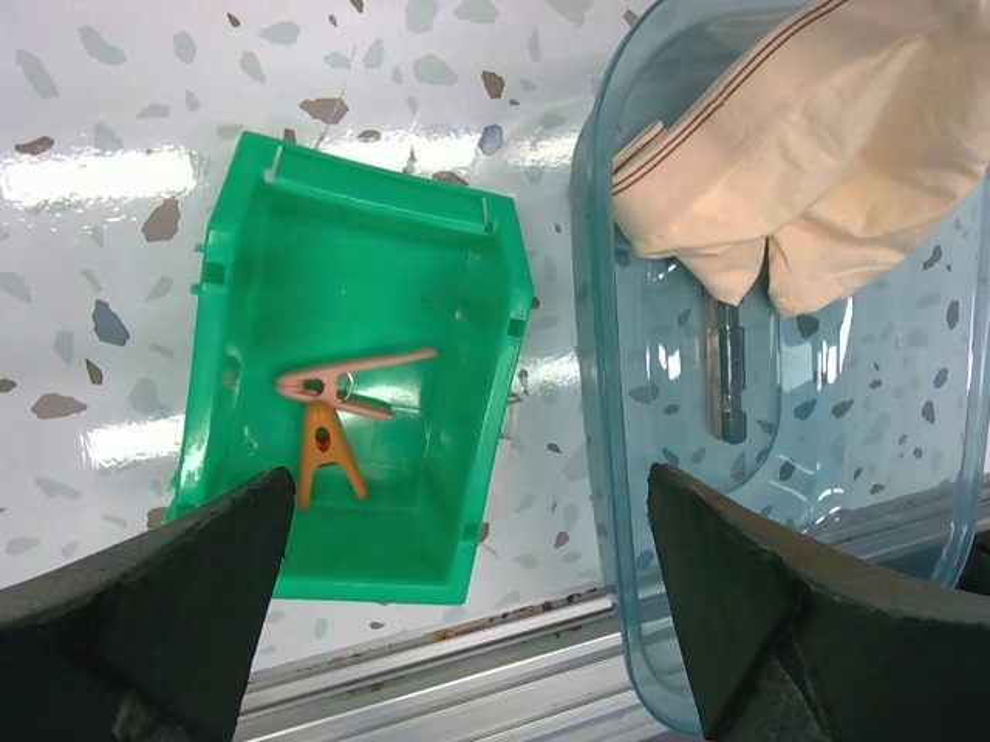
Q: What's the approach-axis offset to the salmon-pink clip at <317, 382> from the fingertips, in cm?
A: 11.2cm
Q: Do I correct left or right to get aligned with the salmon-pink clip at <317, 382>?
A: left
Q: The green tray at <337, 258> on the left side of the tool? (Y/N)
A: Y
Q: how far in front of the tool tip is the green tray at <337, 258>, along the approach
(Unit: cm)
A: 15.7cm
